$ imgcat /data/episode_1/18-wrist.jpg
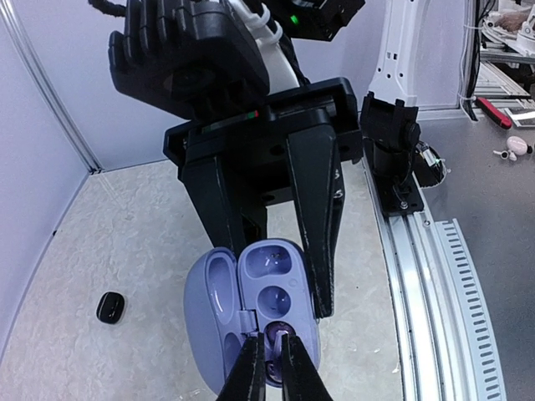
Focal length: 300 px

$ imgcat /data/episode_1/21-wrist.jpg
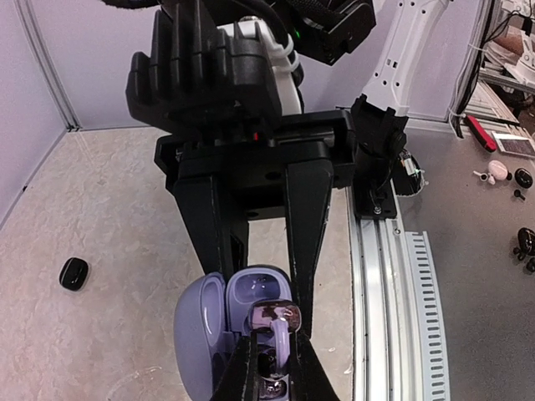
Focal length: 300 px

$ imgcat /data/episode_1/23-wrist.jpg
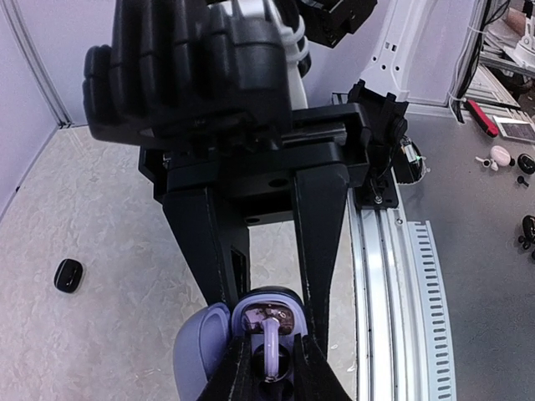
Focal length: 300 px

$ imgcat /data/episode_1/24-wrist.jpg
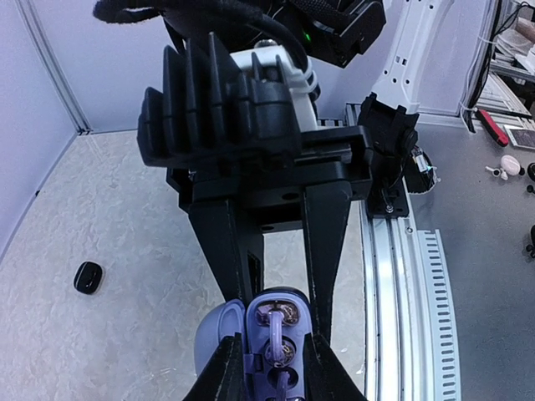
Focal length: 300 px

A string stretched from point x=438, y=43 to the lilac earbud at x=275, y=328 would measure 63.7 centimetres.
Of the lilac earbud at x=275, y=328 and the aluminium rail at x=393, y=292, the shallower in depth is the lilac earbud.
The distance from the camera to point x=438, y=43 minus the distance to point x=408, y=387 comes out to 20.5 centimetres.
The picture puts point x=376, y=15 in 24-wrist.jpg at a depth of 16.9 centimetres.
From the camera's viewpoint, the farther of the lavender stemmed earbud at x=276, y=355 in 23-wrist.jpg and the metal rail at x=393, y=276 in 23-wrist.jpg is the metal rail.
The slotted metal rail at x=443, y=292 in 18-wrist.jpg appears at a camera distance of 32.5 centimetres.
